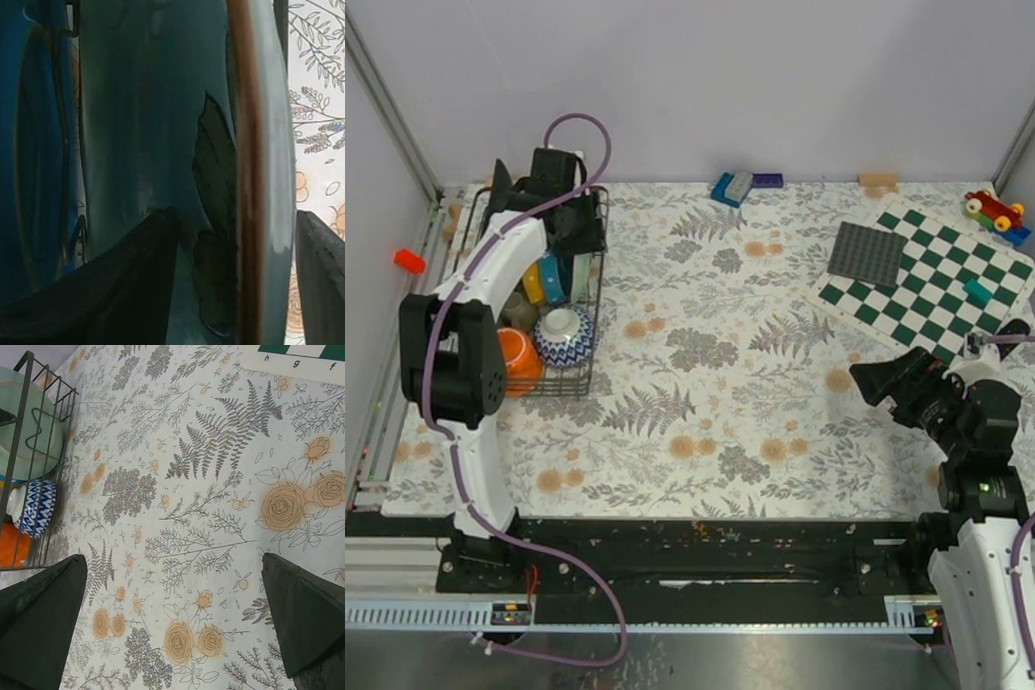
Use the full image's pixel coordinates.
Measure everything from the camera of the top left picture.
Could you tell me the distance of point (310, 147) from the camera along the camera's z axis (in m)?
0.263

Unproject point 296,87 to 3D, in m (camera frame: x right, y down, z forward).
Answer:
(0.064, -0.044, 0.255)

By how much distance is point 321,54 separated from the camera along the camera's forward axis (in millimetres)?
252

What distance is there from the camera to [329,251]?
0.103m

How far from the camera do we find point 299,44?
0.820ft

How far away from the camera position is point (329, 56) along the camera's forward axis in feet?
0.827

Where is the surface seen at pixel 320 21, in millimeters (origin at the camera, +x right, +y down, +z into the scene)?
(76, -77, 248)

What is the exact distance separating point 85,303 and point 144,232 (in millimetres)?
39

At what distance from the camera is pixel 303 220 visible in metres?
0.128

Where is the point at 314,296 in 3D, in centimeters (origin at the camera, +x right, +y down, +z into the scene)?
(3.0, 2.6, 10.3)

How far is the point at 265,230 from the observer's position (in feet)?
0.313

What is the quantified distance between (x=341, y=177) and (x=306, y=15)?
0.088m

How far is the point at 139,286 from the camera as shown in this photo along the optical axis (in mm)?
93

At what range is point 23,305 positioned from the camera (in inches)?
3.23
